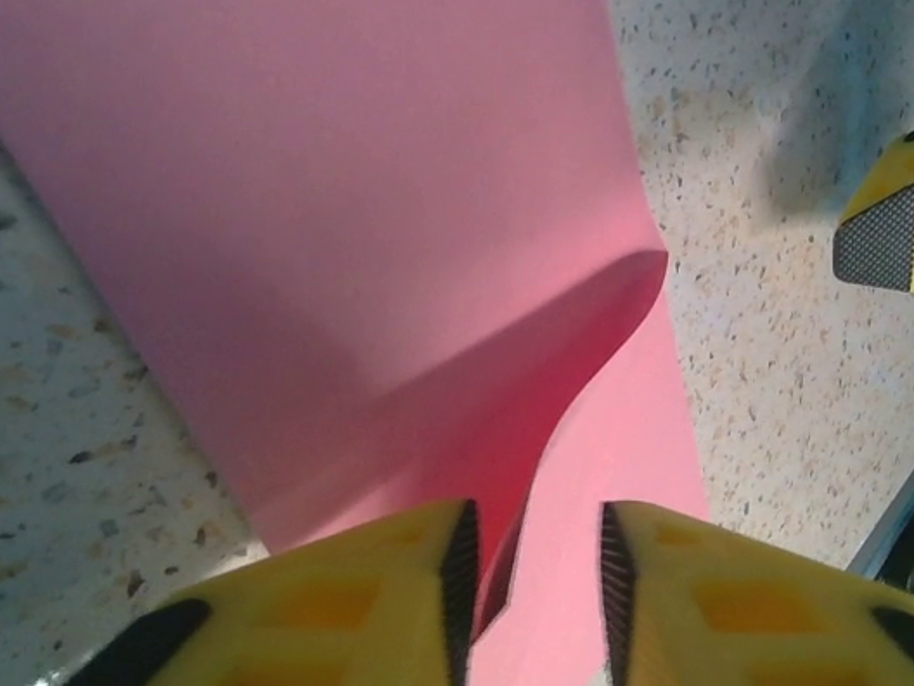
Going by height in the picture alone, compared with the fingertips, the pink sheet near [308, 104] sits higher.
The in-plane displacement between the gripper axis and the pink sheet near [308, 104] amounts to 32 millimetres to the left and 53 millimetres up.
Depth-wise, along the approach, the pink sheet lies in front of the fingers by 25 millimetres.
